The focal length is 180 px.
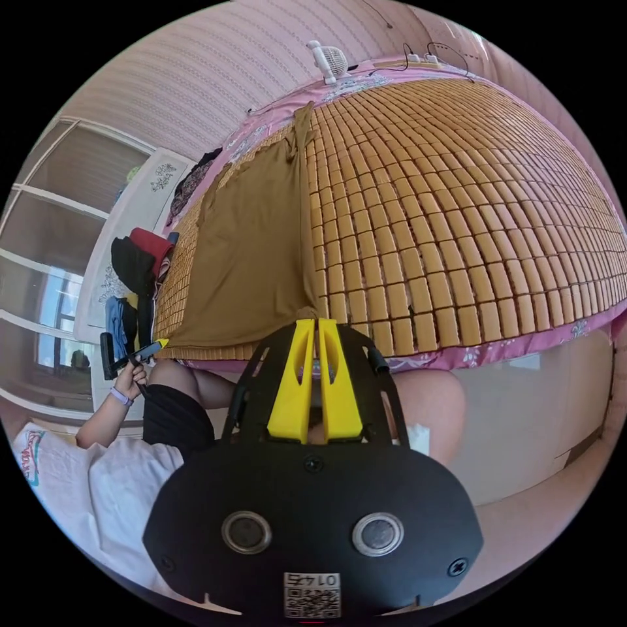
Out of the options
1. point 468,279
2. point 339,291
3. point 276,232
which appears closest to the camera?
point 468,279

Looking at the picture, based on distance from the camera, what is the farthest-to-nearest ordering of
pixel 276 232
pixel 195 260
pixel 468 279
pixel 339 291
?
pixel 195 260
pixel 276 232
pixel 339 291
pixel 468 279

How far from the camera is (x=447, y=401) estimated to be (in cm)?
15.0

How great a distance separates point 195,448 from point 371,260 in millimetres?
503

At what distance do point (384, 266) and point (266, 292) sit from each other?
177 millimetres

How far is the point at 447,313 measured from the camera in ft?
0.486

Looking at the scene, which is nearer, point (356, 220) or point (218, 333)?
point (356, 220)

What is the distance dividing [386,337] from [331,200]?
21.5 centimetres

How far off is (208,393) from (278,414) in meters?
0.624

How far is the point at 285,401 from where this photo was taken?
0.222ft

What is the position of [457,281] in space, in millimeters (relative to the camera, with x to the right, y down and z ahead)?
(139, -37, 146)

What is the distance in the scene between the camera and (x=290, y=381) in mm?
76

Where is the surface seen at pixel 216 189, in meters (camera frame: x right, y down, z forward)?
(-0.405, -0.528, 0.578)

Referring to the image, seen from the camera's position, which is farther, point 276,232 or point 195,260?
point 195,260

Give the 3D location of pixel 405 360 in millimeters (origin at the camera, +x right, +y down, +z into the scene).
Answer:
(97, 45, 181)

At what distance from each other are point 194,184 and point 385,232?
133.0cm

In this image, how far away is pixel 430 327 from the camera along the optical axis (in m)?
0.156

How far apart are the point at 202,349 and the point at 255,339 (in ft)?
0.613

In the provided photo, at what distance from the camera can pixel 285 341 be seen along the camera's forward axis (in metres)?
0.097

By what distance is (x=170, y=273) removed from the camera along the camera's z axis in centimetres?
66.0

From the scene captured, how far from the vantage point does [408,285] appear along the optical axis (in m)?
0.173

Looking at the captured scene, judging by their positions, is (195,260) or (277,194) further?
(195,260)

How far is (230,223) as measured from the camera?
0.413 m
